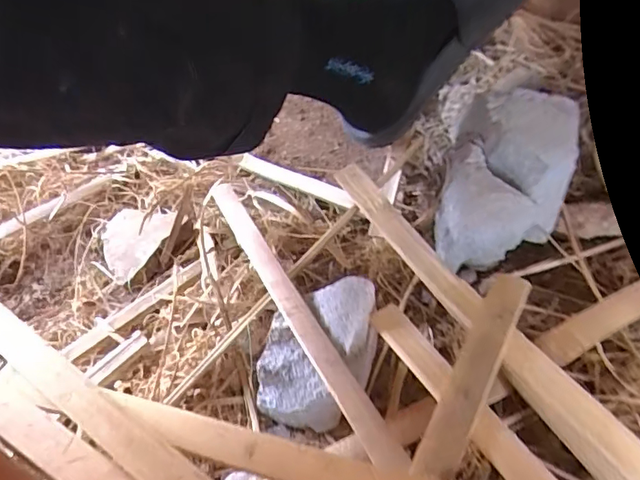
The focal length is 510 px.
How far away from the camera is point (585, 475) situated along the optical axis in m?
0.35

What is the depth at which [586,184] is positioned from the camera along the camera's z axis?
1.723 ft

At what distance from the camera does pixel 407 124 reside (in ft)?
1.72

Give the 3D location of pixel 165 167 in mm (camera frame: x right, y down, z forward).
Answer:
(-177, -83, 587)

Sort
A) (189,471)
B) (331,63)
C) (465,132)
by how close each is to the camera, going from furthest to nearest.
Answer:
(465,132) → (331,63) → (189,471)

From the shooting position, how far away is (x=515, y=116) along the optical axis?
49.9 cm

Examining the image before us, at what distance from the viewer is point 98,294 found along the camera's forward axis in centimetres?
49.1

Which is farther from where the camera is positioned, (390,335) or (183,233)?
(183,233)

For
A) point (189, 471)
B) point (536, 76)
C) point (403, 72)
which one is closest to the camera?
point (189, 471)

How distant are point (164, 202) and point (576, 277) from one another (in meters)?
0.41

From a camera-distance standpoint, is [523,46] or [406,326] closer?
[406,326]

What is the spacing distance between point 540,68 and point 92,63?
1.701ft

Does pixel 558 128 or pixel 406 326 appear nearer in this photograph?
pixel 406 326

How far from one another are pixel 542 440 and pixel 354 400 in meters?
0.15

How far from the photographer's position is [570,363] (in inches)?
15.47

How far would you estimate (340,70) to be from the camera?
0.45 metres

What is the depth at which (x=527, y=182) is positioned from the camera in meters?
0.47

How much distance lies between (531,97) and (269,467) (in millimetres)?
434

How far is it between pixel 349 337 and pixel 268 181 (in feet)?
0.80

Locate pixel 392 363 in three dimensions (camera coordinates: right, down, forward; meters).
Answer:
(0.059, 0.101, 0.417)

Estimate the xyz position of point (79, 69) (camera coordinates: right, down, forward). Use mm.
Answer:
(-131, -92, 279)

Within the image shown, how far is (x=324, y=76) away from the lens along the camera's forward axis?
1.460 ft

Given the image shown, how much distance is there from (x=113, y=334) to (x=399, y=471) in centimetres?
26.9
